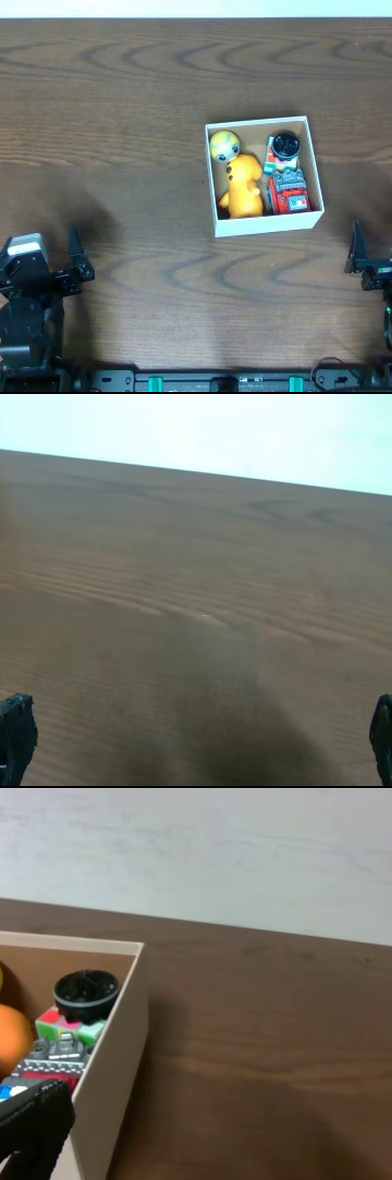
pixel (x=10, y=993) range from camera	34.8 cm
the pale wall at (x=324, y=853) range from camera	52.0 cm
pixel (x=316, y=1074) range from camera	32.6 cm
